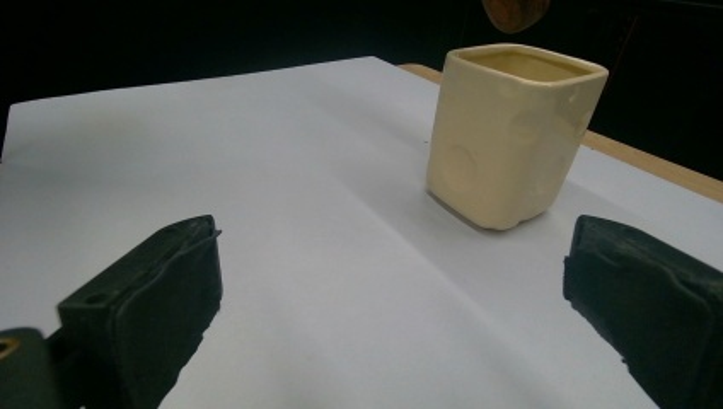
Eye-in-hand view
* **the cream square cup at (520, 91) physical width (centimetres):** 10
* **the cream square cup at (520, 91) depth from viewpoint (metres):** 0.20
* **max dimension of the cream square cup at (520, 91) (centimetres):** 14
